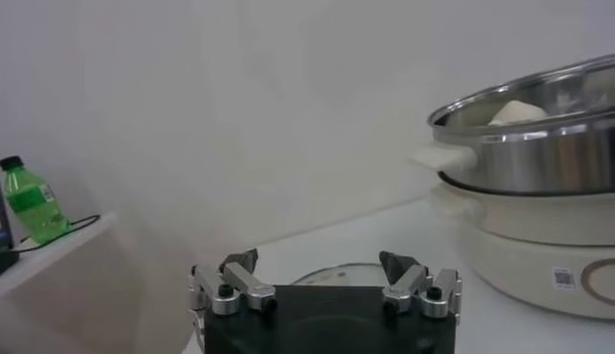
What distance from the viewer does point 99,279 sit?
0.850 m

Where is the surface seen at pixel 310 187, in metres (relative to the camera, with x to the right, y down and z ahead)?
(0.004, 0.020, 0.733)

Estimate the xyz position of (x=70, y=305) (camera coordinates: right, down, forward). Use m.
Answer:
(-0.673, 0.358, 0.882)

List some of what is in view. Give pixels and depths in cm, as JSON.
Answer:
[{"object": "green bottle", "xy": [31, 199], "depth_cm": 56.9}]

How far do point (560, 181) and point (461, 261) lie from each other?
9.02 inches

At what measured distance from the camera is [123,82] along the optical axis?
69.3cm

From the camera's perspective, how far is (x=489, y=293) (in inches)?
15.82

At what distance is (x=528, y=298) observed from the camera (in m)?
0.354

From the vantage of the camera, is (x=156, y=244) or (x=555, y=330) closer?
(x=555, y=330)

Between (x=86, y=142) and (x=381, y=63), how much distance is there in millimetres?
697

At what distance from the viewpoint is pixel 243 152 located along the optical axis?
2.361ft

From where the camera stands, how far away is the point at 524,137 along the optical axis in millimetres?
290

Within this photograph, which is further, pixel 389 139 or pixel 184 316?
pixel 184 316

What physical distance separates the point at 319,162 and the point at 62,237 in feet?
1.718

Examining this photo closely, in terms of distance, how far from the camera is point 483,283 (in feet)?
1.383

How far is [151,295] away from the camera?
856 millimetres

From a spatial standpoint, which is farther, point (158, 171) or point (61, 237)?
point (158, 171)

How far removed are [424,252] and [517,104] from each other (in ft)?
0.869
